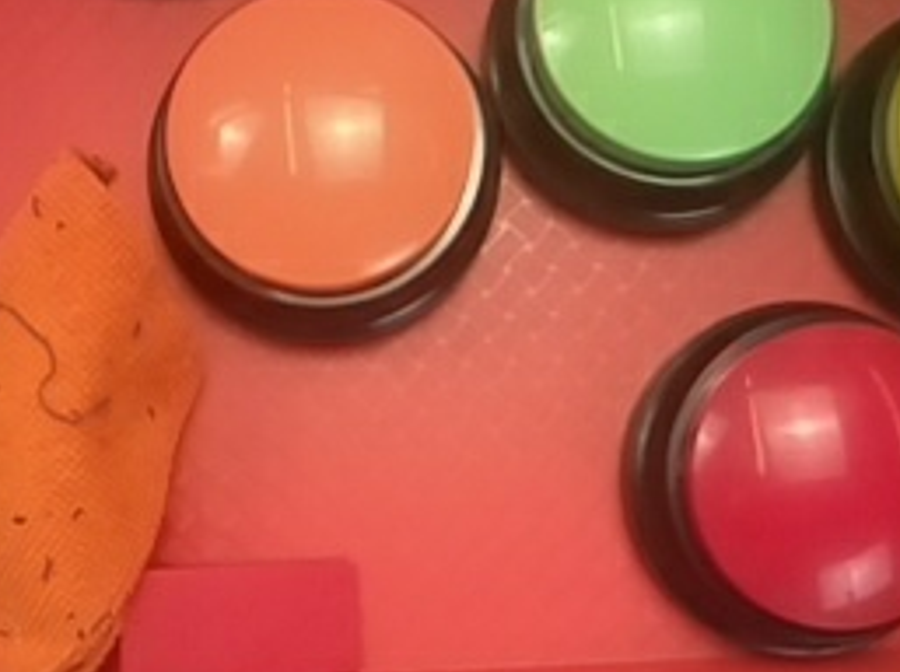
> Against the red tray at [488, 638], is the orange button down or up in the picture?
up
> In the picture, is the red tray at [488, 638] further left or further right than the orange button?
right
> How do I get the orange button at [323, 148] to the location of the small red block at [239, 624]? Answer in camera directions: left/right, up/down, forward/back. Measure in millimeters.
left: 22, then down: 111, then forward: 20
